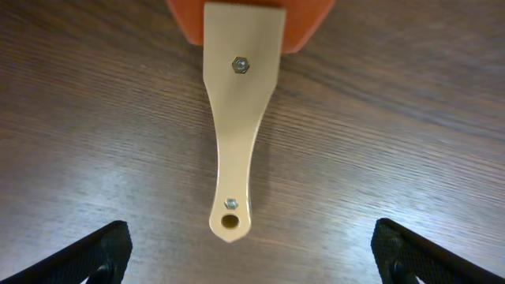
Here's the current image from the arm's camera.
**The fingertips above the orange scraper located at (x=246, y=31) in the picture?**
no

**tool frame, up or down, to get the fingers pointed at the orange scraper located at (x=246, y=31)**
up

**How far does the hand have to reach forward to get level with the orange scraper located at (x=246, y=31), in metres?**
0.047 m

